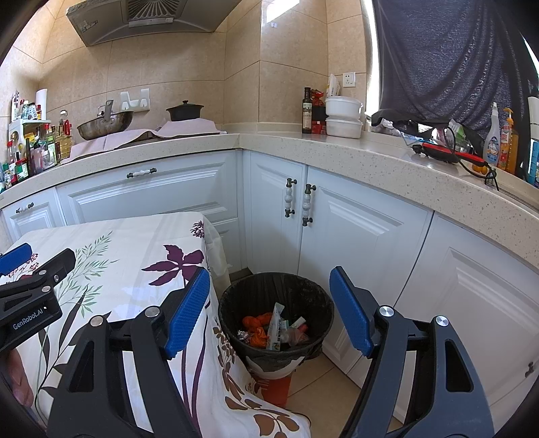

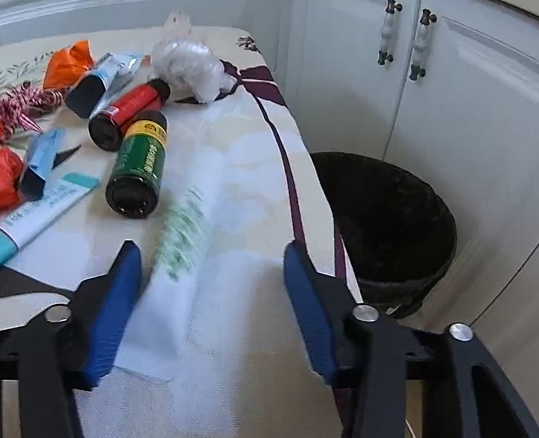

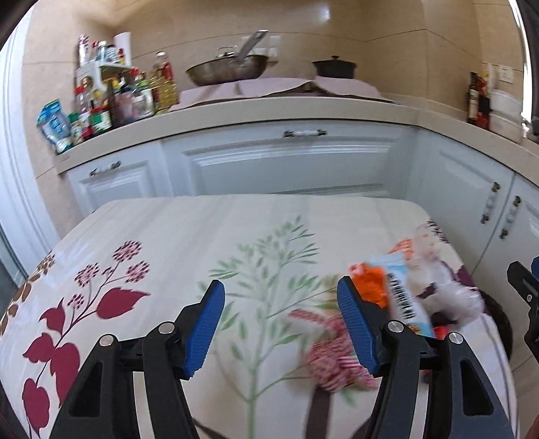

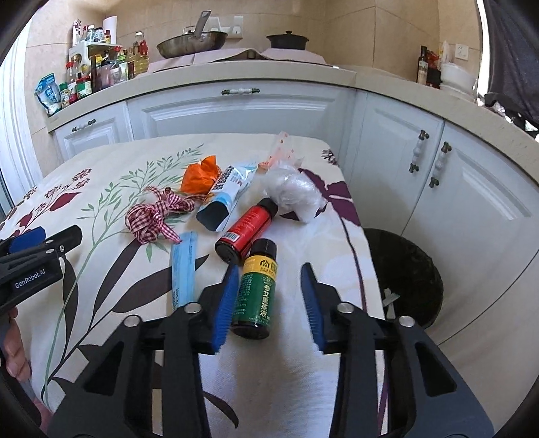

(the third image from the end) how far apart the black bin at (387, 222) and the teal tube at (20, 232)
Around 524 mm

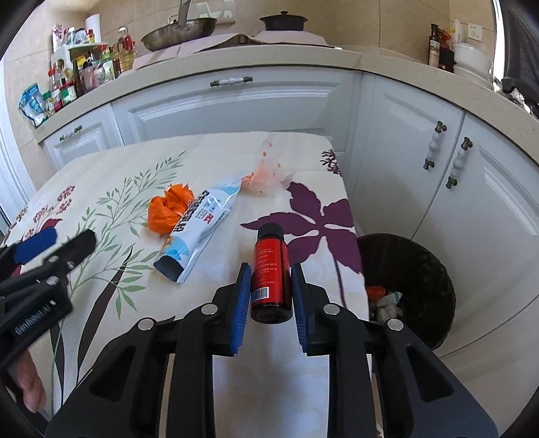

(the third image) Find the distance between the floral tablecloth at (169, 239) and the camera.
Around 323 mm

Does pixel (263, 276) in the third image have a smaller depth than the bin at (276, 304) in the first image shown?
Yep

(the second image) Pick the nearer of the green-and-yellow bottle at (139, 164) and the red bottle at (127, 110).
The green-and-yellow bottle

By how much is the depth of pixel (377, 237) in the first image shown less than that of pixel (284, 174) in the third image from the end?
240 mm

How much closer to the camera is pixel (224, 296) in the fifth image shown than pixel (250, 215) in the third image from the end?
272 mm

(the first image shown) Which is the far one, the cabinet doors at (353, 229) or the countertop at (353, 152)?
The cabinet doors

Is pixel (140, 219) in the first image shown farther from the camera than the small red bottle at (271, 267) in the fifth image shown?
Yep

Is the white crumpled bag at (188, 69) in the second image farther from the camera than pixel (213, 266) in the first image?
Nope

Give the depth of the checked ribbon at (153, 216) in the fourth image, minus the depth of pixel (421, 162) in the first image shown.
-150 mm

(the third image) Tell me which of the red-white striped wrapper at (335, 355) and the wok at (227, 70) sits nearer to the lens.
The red-white striped wrapper

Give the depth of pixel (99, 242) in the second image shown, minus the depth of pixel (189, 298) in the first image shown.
40 mm

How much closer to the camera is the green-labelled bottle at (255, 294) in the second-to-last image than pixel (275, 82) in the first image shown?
727 mm

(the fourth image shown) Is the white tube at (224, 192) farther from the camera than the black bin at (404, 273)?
Nope

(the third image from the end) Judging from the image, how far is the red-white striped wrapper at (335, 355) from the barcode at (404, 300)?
Around 83 mm

